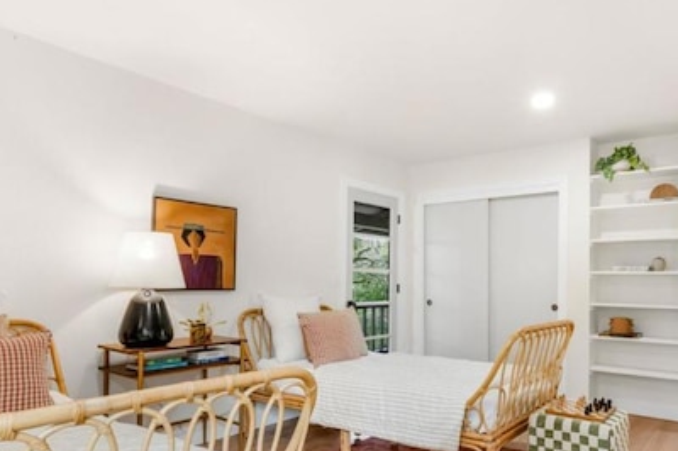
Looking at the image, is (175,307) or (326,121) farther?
(326,121)

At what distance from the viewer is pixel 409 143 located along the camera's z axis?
4692 mm

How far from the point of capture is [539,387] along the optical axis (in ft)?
9.40

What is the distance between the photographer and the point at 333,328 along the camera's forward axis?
3644mm

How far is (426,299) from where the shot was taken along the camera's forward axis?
530cm

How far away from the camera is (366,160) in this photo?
16.4 ft

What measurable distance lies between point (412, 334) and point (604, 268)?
6.60 feet

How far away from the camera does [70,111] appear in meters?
3.12

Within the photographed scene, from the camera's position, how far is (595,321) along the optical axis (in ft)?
14.3

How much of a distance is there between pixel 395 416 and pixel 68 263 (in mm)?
1985

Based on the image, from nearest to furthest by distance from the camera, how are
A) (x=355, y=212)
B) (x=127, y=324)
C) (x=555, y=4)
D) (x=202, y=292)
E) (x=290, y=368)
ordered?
(x=290, y=368)
(x=555, y=4)
(x=127, y=324)
(x=202, y=292)
(x=355, y=212)

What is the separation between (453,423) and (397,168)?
326 centimetres

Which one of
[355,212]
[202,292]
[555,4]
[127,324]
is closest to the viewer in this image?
[555,4]

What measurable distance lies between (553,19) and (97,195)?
2.64m

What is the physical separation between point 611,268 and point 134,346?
3.82m

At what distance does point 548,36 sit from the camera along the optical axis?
259cm

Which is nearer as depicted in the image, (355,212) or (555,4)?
(555,4)

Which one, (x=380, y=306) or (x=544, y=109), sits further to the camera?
(x=380, y=306)

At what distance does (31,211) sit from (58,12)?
991 mm

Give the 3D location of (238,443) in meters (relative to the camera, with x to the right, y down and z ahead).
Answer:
(-0.65, 1.43, 3.38)

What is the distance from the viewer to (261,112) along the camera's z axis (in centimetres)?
400

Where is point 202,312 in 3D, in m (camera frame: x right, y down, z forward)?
(-0.88, 0.59, 3.50)

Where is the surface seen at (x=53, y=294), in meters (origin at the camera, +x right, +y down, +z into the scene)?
(-1.51, 0.38, 2.97)
